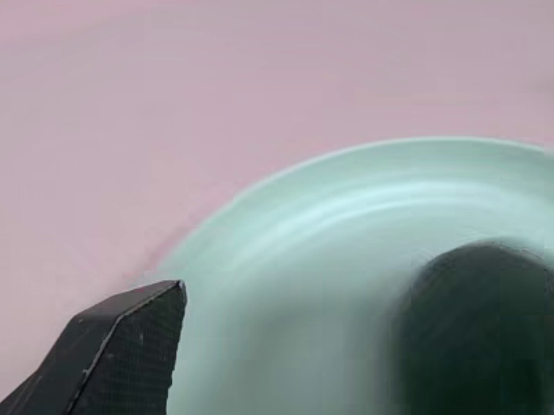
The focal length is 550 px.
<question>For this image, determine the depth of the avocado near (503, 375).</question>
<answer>around 11.2 centimetres</answer>
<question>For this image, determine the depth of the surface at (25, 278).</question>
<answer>around 21.1 centimetres</answer>
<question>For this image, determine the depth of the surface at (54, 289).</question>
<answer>around 20.5 centimetres</answer>
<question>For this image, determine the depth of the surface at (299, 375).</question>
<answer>around 16.4 centimetres</answer>
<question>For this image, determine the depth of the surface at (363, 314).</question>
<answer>around 17.6 centimetres</answer>
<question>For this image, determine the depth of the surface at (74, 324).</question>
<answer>around 7.6 centimetres</answer>
